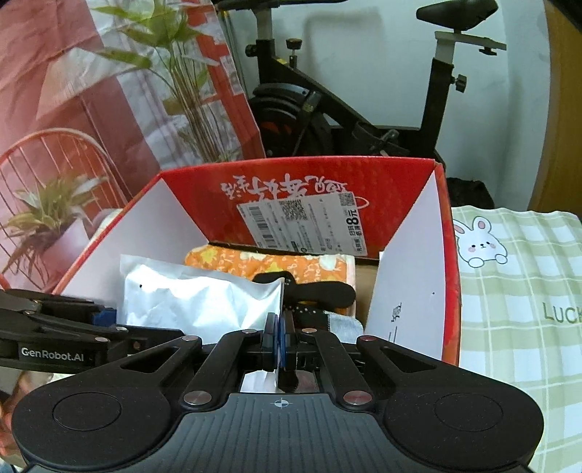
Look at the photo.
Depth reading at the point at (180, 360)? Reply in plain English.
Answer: The distance between the camera and the point at (180, 360) comes out to 7.1 cm.
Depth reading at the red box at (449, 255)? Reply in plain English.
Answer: The distance between the camera and the red box at (449, 255) comes out to 12.0 cm.
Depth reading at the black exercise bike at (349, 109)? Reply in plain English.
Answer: The distance between the camera and the black exercise bike at (349, 109) comes out to 77.7 cm.
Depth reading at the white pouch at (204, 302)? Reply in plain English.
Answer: The distance between the camera and the white pouch at (204, 302) comes out to 16.0 cm.
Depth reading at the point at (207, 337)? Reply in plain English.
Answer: The distance between the camera and the point at (207, 337) comes out to 15.7 cm.
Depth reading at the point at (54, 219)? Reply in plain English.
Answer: The distance between the camera and the point at (54, 219) comes out to 46.2 cm.
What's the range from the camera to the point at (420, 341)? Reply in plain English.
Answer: The depth at the point at (420, 341) is 11.4 cm.
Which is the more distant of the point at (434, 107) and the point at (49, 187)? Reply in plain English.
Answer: Of the point at (434, 107) and the point at (49, 187), the one sitting further away is the point at (434, 107).
